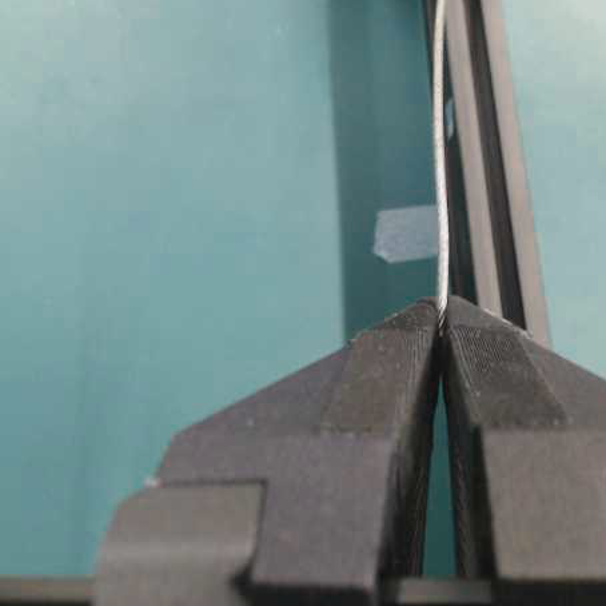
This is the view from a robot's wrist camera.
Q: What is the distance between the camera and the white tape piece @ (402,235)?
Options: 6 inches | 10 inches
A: 10 inches
